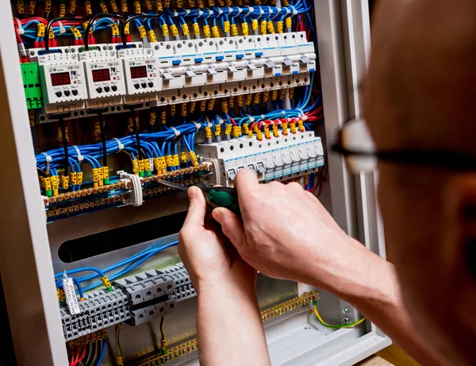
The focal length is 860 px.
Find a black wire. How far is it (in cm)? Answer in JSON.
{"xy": [64, 145], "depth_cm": 130.4}
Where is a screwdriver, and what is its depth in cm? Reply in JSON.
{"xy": [212, 195], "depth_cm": 118.2}
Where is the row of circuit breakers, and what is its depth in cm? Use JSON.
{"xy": [172, 70], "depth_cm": 136.8}
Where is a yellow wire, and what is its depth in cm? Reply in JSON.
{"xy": [334, 325], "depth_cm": 161.5}
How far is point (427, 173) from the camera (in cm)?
67.9
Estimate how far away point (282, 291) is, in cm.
163.8
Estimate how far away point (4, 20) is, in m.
1.124
